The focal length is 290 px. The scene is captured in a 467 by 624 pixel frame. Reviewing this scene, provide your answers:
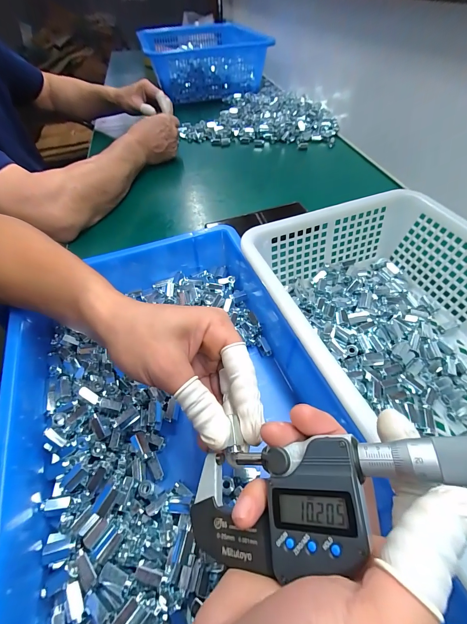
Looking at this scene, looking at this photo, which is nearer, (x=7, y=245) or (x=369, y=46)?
(x=7, y=245)

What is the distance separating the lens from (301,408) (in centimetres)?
15.0

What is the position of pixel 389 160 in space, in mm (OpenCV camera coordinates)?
(446, -434, 823)

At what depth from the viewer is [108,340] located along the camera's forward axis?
18.1cm

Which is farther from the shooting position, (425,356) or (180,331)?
(425,356)

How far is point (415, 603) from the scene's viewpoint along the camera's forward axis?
8.7 centimetres

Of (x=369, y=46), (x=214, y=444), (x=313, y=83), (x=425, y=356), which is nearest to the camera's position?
(x=214, y=444)

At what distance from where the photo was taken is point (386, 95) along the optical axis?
67.0 cm

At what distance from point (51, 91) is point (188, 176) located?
0.460m

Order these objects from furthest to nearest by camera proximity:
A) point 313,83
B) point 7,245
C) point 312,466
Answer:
point 313,83, point 7,245, point 312,466

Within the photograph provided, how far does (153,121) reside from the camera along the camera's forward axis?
53.3 centimetres

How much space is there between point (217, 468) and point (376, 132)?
0.921 metres

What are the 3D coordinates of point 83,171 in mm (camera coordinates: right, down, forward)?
(-224, -208, 416)

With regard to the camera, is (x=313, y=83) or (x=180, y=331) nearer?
(x=180, y=331)

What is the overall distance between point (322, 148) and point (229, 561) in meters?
0.704

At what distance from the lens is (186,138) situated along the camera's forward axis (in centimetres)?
66.3

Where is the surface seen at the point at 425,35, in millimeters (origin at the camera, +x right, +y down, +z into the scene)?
(334, -482, 500)

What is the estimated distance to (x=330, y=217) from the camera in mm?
323

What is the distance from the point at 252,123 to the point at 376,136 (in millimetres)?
366

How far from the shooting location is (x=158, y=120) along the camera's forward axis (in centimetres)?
53.5

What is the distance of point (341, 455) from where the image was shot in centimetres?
12.9

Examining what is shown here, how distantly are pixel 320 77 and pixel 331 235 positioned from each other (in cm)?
73.4

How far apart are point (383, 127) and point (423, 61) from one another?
0.202 meters
